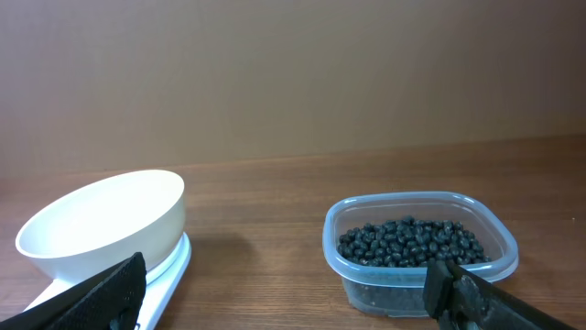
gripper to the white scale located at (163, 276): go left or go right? left
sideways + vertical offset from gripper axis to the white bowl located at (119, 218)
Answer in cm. left: 23.1 cm; down: 15.9 cm
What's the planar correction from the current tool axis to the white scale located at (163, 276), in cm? left: 14.3 cm; down: 18.0 cm
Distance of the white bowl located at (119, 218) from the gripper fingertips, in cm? about 38.0 cm
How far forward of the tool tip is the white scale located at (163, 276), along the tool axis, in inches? about 6.9 in
